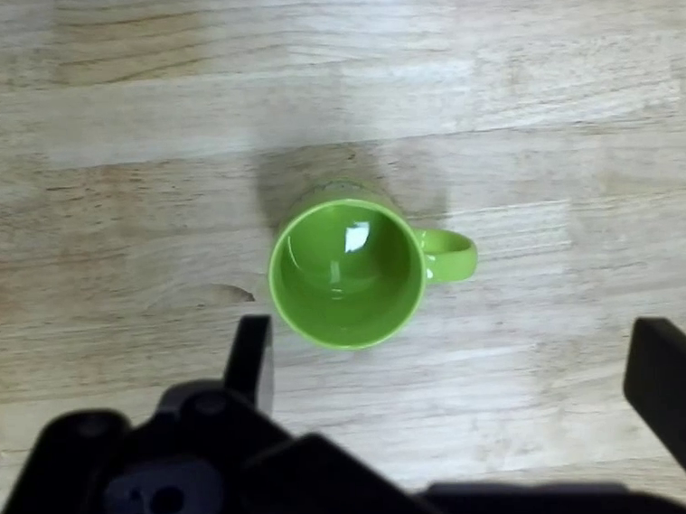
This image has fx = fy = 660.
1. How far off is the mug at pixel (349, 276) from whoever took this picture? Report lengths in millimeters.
448 millimeters
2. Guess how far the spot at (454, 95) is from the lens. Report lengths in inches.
16.8 inches
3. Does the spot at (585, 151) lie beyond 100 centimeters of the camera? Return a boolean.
false
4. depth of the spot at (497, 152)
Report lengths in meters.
0.437 meters
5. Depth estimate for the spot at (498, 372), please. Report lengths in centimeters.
48.0 centimeters
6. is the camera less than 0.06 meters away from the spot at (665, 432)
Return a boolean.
false
